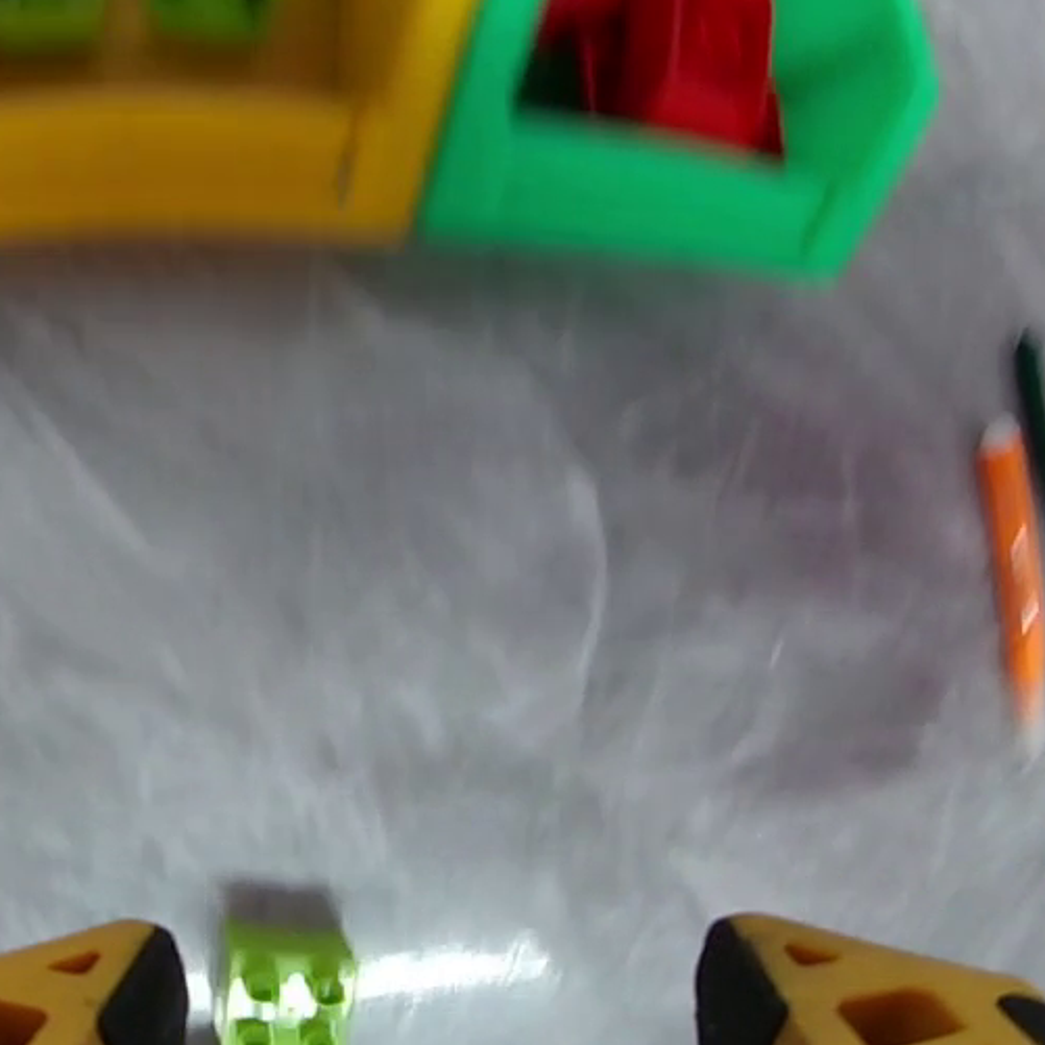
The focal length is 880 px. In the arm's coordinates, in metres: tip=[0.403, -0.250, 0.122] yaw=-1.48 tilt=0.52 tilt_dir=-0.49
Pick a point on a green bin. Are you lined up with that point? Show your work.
Green bin: pixel (526, 174)
Going straight down, the gripper lands at: (300, 711)
Error right in the picture ≈ 0.040 m
Error up in the picture ≈ 0.118 m
Picture right, in the arm's axes = (cos(yaw), sin(yaw)) = (cos(-1.48), sin(-1.48)) = (0.091, -0.996)
Picture up, in the arm's axes = (-sin(yaw), cos(yaw)) = (0.996, 0.091)
Move = error right × picture right + error up × picture up = 0.040 × (0.091, -0.996) + 0.118 × (0.996, 0.091) = (0.121, -0.029) m
Target = tip + move = (0.403, -0.250) + (0.121, -0.029) = (0.524, -0.279) m
Distance to move = √(0.121² + (-0.029)²) = 0.124 m
Lined up (within 0.02 m)? 0.124 ≥ 0.02, so no
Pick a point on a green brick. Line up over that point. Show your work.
Green brick: pixel (288, 979)
Going straight down, the gripper lands at: (300, 711)
Error right in the picture ≈ -0.010 m
Error up in the picture ≈ -0.062 m
Picture right, in the arm's axes = (cos(yaw), sin(yaw)) = (cos(-1.48), sin(-1.48)) = (0.091, -0.996)
Picture up, in the arm's axes = (-sin(yaw), cos(yaw)) = (0.996, 0.091)
Move = error right × picture right + error up × picture up = -0.010 × (0.091, -0.996) + (-0.062) × (0.996, 0.091) = (-0.063, 0.004) m
Target = tip + move = (0.403, -0.250) + (-0.063, 0.004) = (0.340, -0.246) m
Distance to move = √((-0.063)² + 0.004²) = 0.063 m
Already lined up (within 0.02 m)? 0.063 ≥ 0.02, so no
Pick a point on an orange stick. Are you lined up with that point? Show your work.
Orange stick: pixel (1002, 459)
Going straight down, the gripper lands at: (300, 711)
Error right in the picture ≈ 0.247 m
Error up in the picture ≈ 0.065 m
Picture right, in the arm's axes = (cos(yaw), sin(yaw)) = (cos(-1.48), sin(-1.48)) = (0.091, -0.996)
Picture up, in the arm's axes = (-sin(yaw), cos(yaw)) = (0.996, 0.091)
Move = error right × picture right + error up × picture up = 0.247 × (0.091, -0.996) + 0.065 × (0.996, 0.091) = (0.087, -0.240) m
Target = tip + move = (0.403, -0.250) + (0.087, -0.240) = (0.490, -0.490) m
Distance to move = √(0.087² + (-0.240)²) = 0.255 m
Lined up (within 0.02 m)? 0.255 ≥ 0.02, so no
